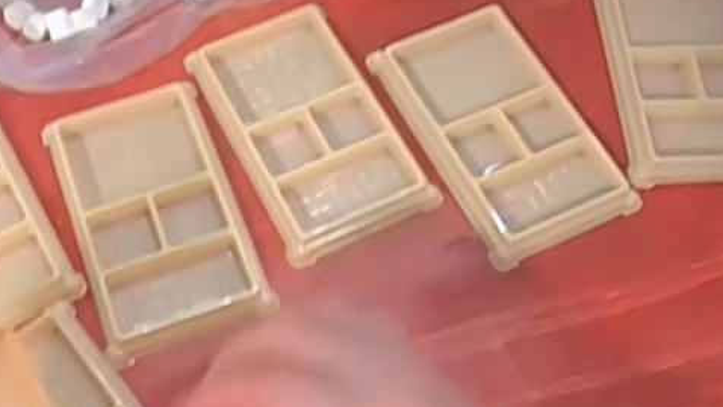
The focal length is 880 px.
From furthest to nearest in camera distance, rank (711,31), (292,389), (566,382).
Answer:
1. (711,31)
2. (566,382)
3. (292,389)

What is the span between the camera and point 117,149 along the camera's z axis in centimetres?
44.6

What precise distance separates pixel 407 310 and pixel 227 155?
0.402ft

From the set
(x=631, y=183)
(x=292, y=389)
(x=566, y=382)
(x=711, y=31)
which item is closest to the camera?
(x=292, y=389)

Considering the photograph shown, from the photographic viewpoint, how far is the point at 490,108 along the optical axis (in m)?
0.458

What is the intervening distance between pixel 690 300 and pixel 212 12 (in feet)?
0.946

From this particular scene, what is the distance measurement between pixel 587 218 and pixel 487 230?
5.1 cm

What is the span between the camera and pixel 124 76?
1.511ft

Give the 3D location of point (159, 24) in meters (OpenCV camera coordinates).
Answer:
(-0.110, -0.098, 0.479)

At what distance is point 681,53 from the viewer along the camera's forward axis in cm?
47.9

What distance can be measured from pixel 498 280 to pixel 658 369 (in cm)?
8.0

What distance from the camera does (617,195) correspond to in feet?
1.438

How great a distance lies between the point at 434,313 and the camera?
415 millimetres

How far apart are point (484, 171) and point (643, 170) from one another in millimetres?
77

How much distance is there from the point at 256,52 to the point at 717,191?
0.249 m

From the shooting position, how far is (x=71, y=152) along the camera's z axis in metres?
0.441

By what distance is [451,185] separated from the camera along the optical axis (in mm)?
442

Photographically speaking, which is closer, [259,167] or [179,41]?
[259,167]

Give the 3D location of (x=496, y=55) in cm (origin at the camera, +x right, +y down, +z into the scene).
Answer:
(7.2, -7.9, 48.1)

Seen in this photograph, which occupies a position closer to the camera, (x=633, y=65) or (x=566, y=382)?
(x=566, y=382)

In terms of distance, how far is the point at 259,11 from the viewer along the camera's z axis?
1.600 feet

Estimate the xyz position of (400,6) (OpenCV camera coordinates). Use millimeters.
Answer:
(21, -110, 500)

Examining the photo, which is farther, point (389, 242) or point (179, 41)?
point (179, 41)
